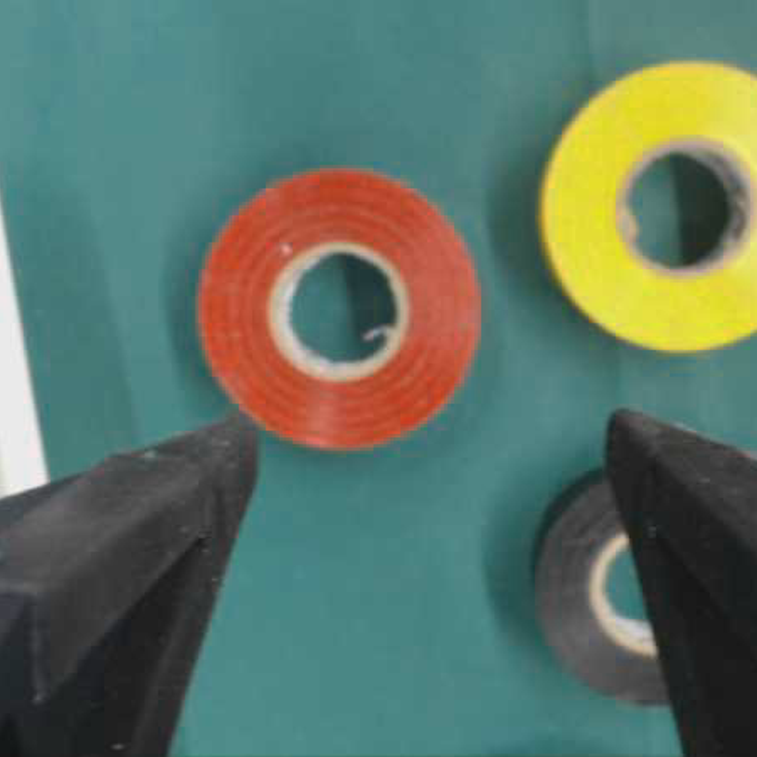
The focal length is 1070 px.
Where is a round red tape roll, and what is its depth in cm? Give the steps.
Pixel: (320, 402)
Endpoints: (199, 308), (478, 308)
Apparent size = 478 - 199 = 279 px
Physical size ≈ 7.4 cm
Distance from the camera = focal length · physical size / apparent size = 1070 · 7.4 / 279 = 28.4 cm
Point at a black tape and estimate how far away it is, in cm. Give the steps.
Pixel: (616, 660)
Endpoints: (560, 497), (612, 695)
Apparent size = √((612 - 560)² + (695 - 497)²) = 205 px
Physical size ≈ 5.6 cm
Distance from the camera = focal length · physical size / apparent size = 1070 · 5.6 / 205 = 29.2 cm
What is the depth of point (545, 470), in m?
0.307
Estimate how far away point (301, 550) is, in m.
0.310
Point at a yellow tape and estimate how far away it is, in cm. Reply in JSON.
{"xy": [714, 113], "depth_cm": 27.9}
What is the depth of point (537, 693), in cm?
31.4
